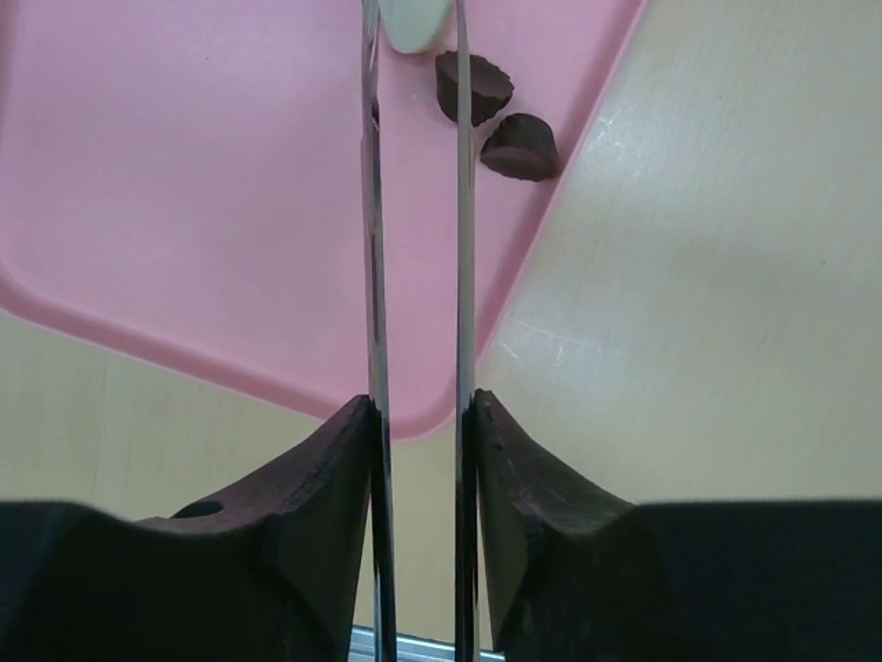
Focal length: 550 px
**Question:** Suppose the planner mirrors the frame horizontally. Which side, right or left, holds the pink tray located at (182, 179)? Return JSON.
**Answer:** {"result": "right"}

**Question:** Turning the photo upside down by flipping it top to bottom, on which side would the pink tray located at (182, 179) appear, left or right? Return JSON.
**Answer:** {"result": "left"}

